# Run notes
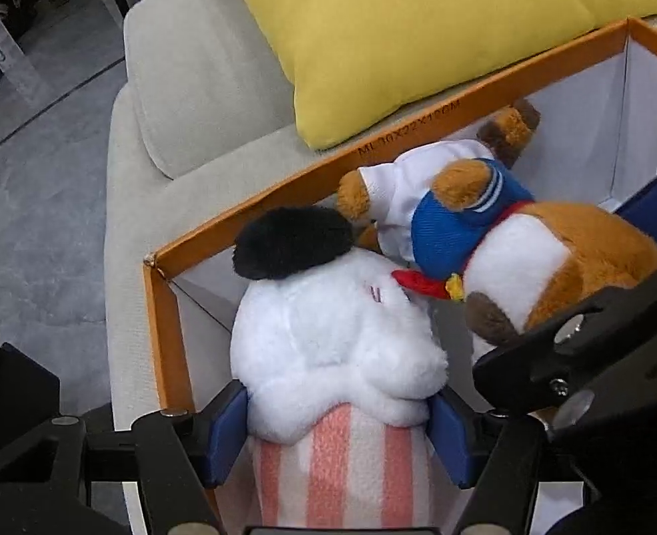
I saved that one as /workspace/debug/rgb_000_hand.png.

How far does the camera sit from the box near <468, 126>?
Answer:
Around 17.5 cm
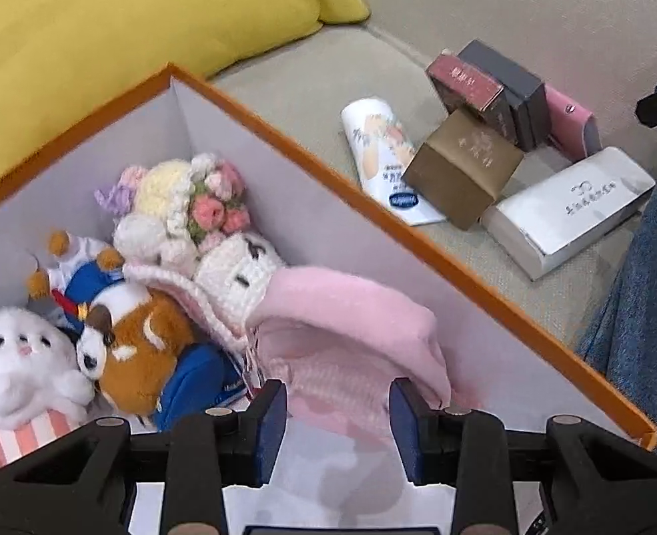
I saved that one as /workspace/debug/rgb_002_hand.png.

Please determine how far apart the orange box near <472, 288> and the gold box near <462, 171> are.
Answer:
Around 11.9 cm
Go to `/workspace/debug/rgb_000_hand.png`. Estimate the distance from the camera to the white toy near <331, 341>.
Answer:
Around 12.4 cm
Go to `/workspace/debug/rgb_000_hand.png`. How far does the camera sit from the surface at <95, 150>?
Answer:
Around 114.4 cm
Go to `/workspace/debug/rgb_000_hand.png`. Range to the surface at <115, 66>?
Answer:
Around 144.0 cm
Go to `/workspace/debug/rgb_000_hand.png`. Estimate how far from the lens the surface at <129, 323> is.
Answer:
Around 33.8 cm
